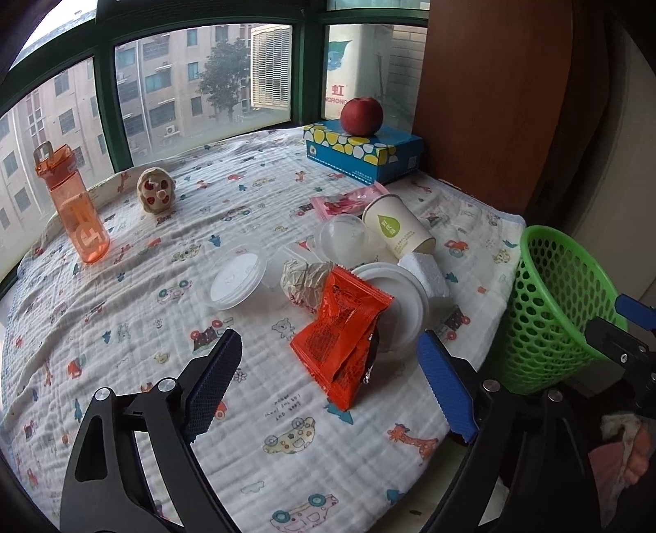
Query: What distance separates the surface at column 374, row 160 from the camera (centimetres)?
Result: 41.7 centimetres
Query: If I'm looking through this camera, how far away is the surface at column 385, row 88 (centimetres)?
Result: 94.2 centimetres
Query: Depth estimate for the surface at column 314, row 132, please. Use centimetres.
Result: 49.5 centimetres
Query: So how far away from us is the surface at column 372, row 393 in this picture (centimetres)?
Result: 20.1 centimetres
